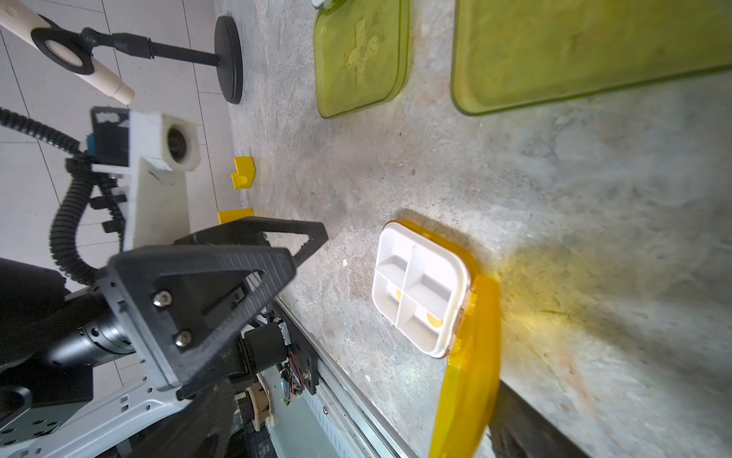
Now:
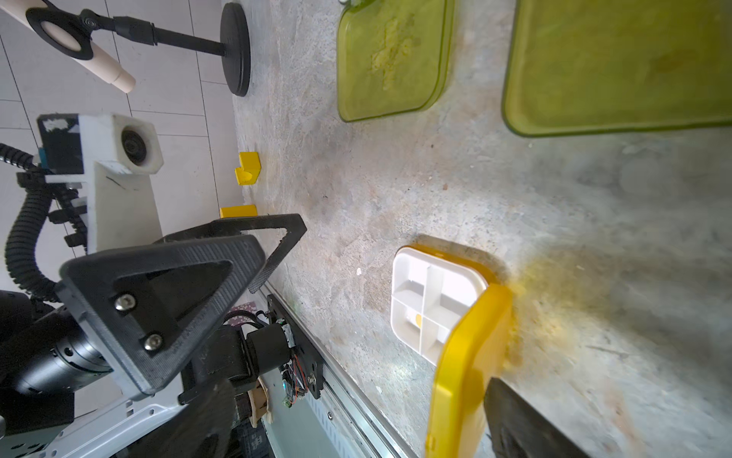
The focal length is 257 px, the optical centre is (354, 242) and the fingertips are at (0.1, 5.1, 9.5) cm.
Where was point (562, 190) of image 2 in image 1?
[510, 163]
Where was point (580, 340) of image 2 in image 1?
[534, 306]
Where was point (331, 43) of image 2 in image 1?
[310, 46]
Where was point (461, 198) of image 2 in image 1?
[427, 181]
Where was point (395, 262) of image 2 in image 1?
[381, 240]
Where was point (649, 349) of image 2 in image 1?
[591, 306]
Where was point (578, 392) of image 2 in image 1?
[536, 356]
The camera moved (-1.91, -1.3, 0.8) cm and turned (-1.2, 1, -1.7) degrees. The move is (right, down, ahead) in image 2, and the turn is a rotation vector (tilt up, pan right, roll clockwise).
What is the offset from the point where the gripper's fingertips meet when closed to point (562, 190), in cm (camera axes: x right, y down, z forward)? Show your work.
Match in image 1: (510, 163)
Lens distortion: small
With the camera's turn undone = (510, 163) rotated by (1.2, -1, 1.7) degrees = (507, 163)
Parallax in x = 507 - 562 = -55 px
Pixels from centre = 507 - 354 = 153 px
Depth = (focal length · move right - pixels from centre · move ahead) / parallax = (257 · (-1.91) - 153 · 0.8) / (-55) = (-490.87 - 122.4) / (-55) = -613.27 / (-55) = 11.2 cm
Right of the camera = (x - centre x) · depth / focal length = (562 - 354) · 11.2 / 257 = 9.1 cm
Down from the camera = (y - centre y) · depth / focal length = (190 - 242) · 11.2 / 257 = -2.3 cm
From the fingertips = (right, down, depth) - fingertips = (9.1, -2.3, 11.2) - (0.1, 5.1, 9.5) = (9.0, -7.4, 1.7) cm
Between the fingers? no
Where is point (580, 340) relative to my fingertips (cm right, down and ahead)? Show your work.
Match in image 1: (534, 306)
Lens distortion: small
With the camera's turn undone = (534, 306) rotated by (1.2, -1, 1.7) degrees = (525, 305)
Parallax in x = 525 - 580 = -55 px
Pixels from centre = 525 - 354 = 171 px
Depth = (focal length · move right - pixels from centre · move ahead) / parallax = (257 · (-1.91) - 171 · 0.8) / (-55) = (-490.87 - 136.8) / (-55) = -627.67 / (-55) = 11.4 cm
Right of the camera ≈ 10.0 cm
Down from the camera ≈ 4.0 cm
From the fingertips = (right, down, depth) - fingertips = (10.0, 4.0, 11.4) - (0.1, 5.1, 9.5) = (9.9, -1.1, 1.9) cm
Between the fingers? no
